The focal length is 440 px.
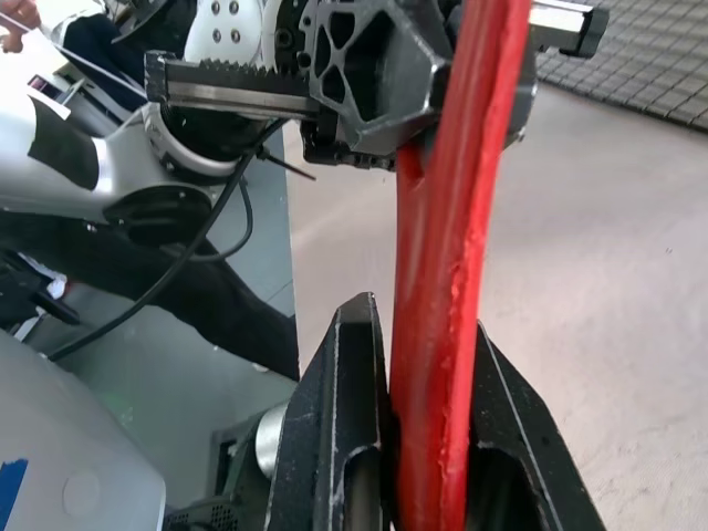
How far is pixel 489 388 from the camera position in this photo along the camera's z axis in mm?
67

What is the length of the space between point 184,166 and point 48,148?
0.075m

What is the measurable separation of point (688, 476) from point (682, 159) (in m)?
0.146

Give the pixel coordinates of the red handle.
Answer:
[448, 332]

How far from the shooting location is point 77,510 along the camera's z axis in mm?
229

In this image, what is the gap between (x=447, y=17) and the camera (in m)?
0.064

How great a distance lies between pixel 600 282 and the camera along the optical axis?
199mm

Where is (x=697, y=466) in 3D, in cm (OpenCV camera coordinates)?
(11.8, 6.9, 14.5)

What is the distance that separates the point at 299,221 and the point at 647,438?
262 millimetres

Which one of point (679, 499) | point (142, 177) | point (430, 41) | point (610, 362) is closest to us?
point (430, 41)

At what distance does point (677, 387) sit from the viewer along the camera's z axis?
0.160 m

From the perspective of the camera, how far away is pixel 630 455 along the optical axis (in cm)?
15.6

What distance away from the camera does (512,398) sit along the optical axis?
6.7cm

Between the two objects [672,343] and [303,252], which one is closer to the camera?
[672,343]

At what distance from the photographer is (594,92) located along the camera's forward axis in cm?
25.6

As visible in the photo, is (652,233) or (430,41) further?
(652,233)

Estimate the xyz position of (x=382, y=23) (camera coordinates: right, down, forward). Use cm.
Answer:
(0.5, -3.8, 6.9)

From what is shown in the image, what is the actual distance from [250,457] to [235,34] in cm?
33.9
